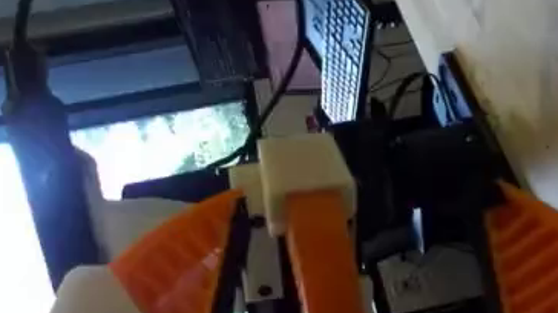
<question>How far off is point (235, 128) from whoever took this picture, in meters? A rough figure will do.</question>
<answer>3.34 m</answer>
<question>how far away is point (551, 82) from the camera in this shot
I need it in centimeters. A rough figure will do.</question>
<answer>33 cm</answer>
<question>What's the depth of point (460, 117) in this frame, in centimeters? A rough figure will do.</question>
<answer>48 cm</answer>
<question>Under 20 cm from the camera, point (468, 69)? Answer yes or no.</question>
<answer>no</answer>
